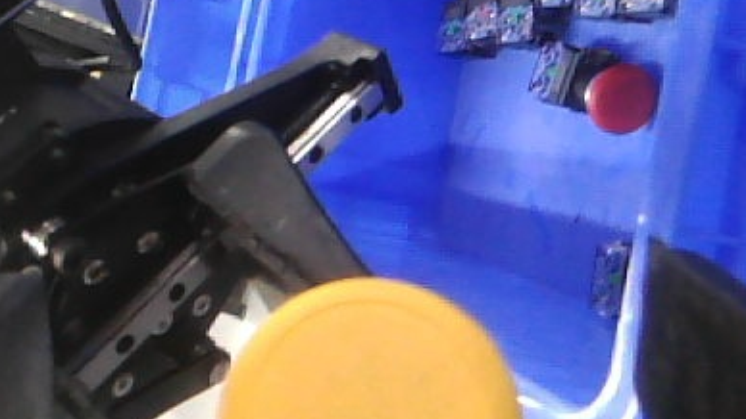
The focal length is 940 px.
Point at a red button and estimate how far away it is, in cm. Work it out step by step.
Position in the image: (620, 98)
Endpoints: (596, 123), (647, 73)
Apparent size = sqrt((647 - 596)^2 + (123 - 73)^2) = 71 px
True size: about 3.7 cm
Depth = focal length * true size / apparent size = 940 * 3.7 / 71 = 49.0 cm
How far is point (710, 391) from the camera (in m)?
0.097
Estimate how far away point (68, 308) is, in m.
0.191
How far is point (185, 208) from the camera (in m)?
0.203
